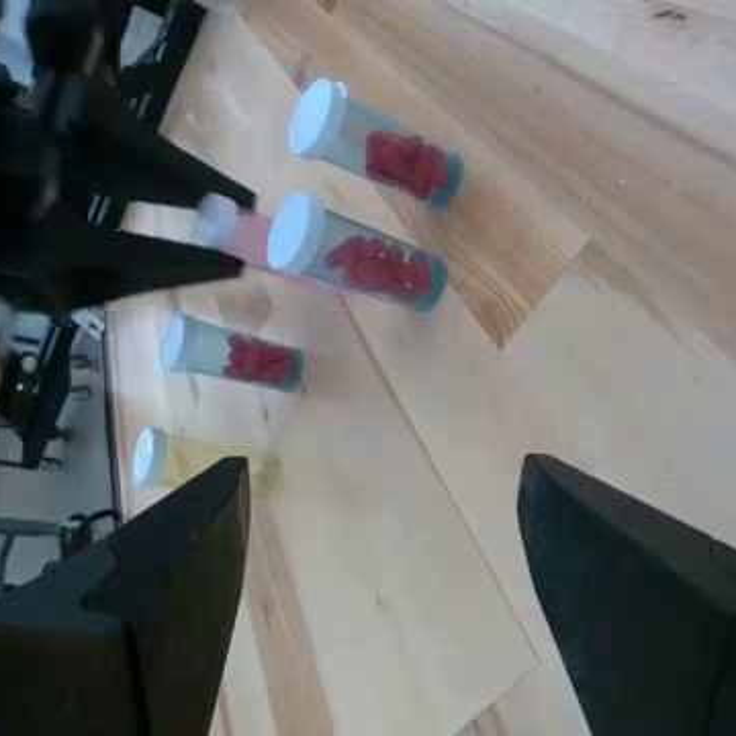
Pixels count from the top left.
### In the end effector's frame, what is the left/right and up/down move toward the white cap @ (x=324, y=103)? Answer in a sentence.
Move the gripper 0.3 inches left and 2.4 inches up.

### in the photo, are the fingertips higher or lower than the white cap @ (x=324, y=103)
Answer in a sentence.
In the photo, the fingertips appear lower than the white cap @ (x=324, y=103).

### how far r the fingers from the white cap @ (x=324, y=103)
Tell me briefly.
Close to 5.8 inches.

